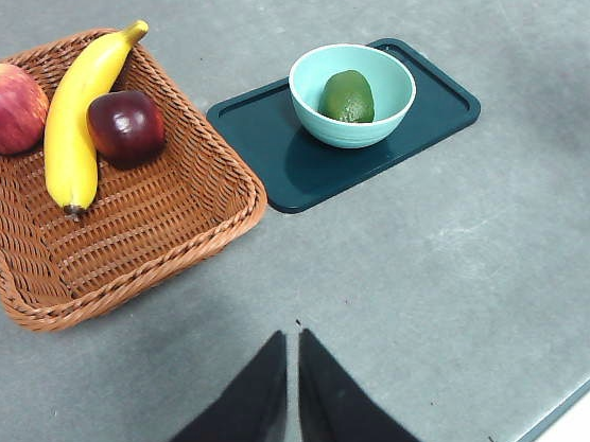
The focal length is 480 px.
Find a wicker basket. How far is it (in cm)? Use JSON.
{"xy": [174, 200], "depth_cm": 43.0}
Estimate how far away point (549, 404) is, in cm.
34.6
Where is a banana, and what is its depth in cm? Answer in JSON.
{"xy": [79, 117], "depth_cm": 42.5}
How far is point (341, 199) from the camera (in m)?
0.452
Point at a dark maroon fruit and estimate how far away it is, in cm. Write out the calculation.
Position in the image: (127, 125)
Edge pixels: (114, 92), (140, 164)
Size in pixels = √((140 − 114)² + (164 − 92)²) = 77 px
Physical size ≈ 6.3 cm
Depth = focal length × physical size / size in pixels = 480 × 6.3 / 77 = 39.3 cm
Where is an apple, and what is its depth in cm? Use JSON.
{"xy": [0, 105], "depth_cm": 40.4}
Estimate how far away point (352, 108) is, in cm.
45.7
